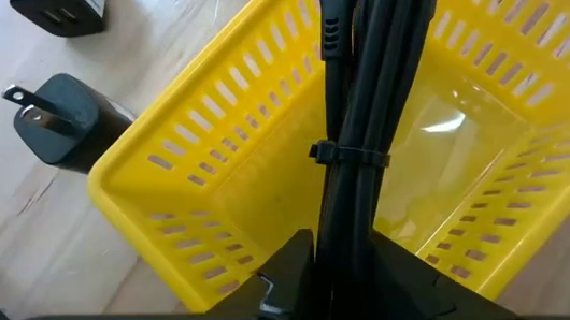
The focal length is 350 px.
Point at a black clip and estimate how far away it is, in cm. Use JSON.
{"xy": [328, 153], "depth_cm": 8.7}
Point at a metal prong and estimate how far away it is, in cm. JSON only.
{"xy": [34, 115], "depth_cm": 13.6}
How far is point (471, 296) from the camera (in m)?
0.065
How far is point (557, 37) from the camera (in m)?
0.116
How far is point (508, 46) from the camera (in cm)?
13.3
